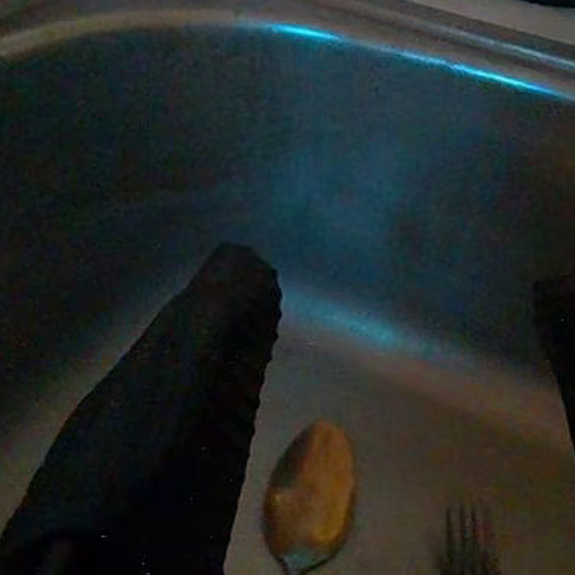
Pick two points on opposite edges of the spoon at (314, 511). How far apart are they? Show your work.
Actual span ≈ 4.2 cm
Endpoints: (262, 507), (352, 514)
Span in pixels = √((352 − 262)² + (514 − 507)²) = 90 px
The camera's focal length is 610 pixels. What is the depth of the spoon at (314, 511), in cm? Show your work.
Distance = focal length × actual span / span in pixels = 610 × 4.2 / 90 = 28.5 cm
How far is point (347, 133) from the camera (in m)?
0.28
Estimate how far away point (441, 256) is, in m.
0.30
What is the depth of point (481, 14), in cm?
28.8
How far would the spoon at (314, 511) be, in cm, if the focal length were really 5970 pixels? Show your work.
Distance = focal length × actual span / span in pixels = 5970 × 4.2 / 90 = 278.6 cm
